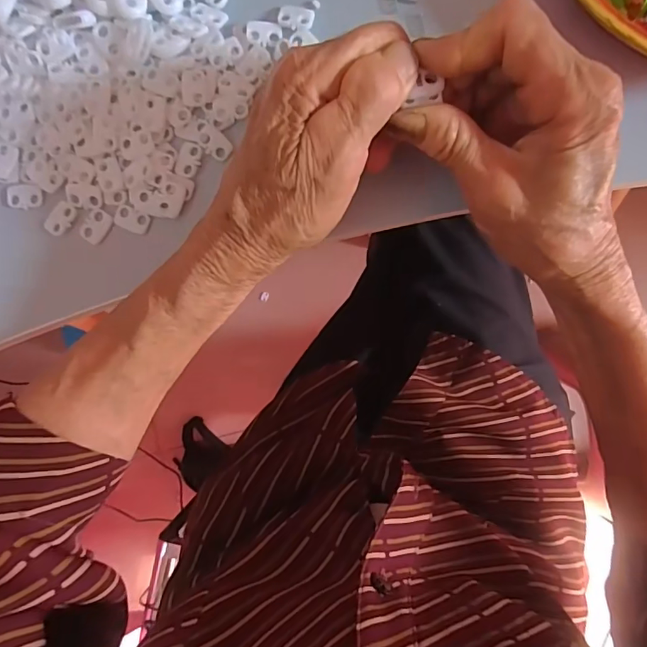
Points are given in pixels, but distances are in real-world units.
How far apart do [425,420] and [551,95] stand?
248 mm

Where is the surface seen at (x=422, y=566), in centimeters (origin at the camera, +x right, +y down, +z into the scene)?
(6.1, 14.9, 28.5)

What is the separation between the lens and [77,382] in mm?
230

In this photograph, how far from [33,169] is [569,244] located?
26.9 centimetres

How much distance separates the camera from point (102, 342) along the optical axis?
22.6 cm

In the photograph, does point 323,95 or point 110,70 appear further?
point 110,70

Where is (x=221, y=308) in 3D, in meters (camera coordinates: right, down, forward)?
(-0.048, -0.007, 0.231)

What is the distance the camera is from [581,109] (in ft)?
0.551

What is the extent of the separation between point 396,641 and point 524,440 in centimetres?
19.3

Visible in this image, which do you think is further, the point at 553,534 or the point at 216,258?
the point at 553,534

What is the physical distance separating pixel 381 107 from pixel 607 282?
0.123 meters

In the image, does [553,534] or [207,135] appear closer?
[207,135]

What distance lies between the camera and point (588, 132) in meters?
0.173

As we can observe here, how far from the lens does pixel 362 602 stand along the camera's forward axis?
23.5 cm

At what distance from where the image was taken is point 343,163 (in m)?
0.182

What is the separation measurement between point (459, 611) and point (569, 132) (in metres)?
0.239

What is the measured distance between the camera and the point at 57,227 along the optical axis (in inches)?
10.35

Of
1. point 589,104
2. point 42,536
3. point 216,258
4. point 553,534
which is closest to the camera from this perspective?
point 589,104

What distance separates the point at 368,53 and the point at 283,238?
7.9cm

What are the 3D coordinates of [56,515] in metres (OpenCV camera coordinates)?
(-0.128, 0.093, 0.238)

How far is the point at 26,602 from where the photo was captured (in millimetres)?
216

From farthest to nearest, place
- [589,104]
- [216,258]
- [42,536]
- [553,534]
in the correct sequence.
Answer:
1. [553,534]
2. [42,536]
3. [216,258]
4. [589,104]

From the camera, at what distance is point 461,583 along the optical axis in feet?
0.895
